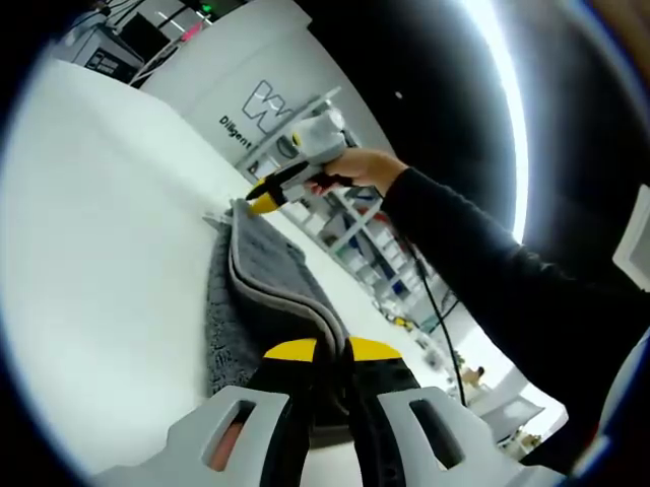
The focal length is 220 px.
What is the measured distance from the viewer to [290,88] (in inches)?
81.23

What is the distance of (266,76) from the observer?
1.863m

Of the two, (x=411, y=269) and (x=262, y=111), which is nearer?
(x=262, y=111)

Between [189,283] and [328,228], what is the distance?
3.030 metres

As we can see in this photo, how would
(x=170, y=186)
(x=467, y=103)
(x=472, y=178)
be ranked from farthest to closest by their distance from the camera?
(x=472, y=178), (x=467, y=103), (x=170, y=186)

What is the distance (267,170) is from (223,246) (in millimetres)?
2124

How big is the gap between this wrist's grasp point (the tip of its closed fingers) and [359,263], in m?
3.155

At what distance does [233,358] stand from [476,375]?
470.1 centimetres

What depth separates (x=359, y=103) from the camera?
2.494 metres

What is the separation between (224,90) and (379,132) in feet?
7.184

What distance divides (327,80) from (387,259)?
2.746m

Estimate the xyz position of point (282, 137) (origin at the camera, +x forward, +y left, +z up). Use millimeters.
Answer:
(2284, 533, 1230)

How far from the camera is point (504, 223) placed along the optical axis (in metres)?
2.534

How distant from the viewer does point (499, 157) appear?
6.112 ft

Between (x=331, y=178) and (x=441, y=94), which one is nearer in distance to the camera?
(x=331, y=178)

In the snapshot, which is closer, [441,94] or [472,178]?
[441,94]

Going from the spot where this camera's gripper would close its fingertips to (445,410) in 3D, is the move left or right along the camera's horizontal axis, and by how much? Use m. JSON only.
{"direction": "right", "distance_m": 0.044}

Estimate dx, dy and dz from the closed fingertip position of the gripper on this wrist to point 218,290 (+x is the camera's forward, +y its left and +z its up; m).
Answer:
(0.023, 0.081, 0.014)

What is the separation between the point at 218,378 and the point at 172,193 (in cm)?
22.3

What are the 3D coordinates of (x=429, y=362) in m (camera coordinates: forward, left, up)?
(0.922, -0.532, -0.636)

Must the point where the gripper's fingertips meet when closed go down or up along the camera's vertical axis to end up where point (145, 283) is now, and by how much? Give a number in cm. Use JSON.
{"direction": "up", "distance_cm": 2.6}

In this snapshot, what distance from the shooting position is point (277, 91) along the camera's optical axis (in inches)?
79.57

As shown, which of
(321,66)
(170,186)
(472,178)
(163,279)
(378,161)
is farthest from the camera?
(472,178)

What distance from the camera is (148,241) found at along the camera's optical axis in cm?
12.0

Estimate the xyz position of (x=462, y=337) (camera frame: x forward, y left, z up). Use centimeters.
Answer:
(415.5, -327.9, -232.1)

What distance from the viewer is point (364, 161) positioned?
31.9 cm

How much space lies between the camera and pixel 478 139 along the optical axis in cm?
193.2
